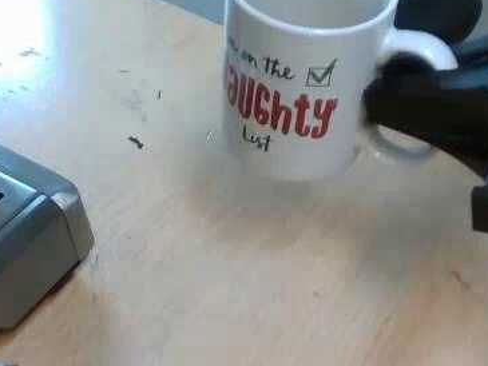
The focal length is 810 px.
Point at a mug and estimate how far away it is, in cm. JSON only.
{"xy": [312, 0], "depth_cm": 42.3}
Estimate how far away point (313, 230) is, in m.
0.513
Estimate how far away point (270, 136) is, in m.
0.403
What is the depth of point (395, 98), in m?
0.375
